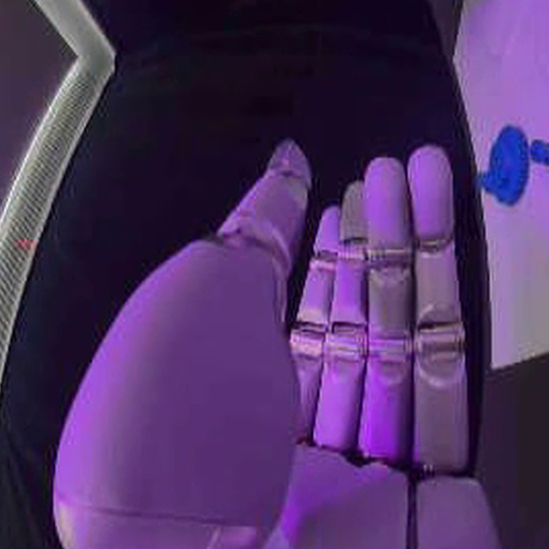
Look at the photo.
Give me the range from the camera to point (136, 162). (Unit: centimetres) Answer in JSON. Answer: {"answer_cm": 97}
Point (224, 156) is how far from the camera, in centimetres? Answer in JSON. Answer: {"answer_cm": 80}
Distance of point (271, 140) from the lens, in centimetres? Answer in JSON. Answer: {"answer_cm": 75}
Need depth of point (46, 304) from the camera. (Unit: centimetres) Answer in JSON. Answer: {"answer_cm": 103}
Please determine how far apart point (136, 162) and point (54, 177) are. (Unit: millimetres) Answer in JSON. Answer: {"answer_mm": 734}
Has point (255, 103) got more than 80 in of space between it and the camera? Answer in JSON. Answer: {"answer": false}
